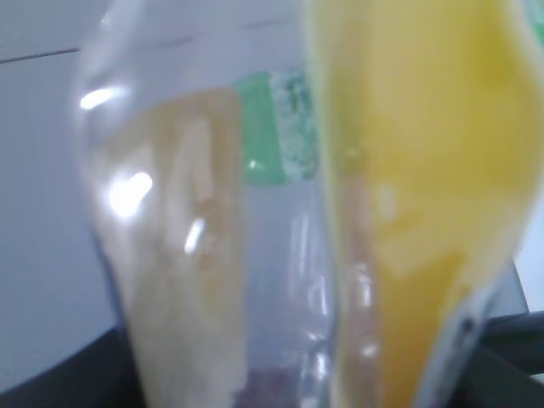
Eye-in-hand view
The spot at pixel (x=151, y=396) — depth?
3.2 in
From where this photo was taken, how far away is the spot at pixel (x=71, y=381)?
2.7 in
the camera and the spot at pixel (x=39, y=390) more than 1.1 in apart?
yes
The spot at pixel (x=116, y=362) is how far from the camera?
2.9 in
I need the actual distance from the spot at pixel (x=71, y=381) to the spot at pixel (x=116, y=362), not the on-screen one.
0.3 in
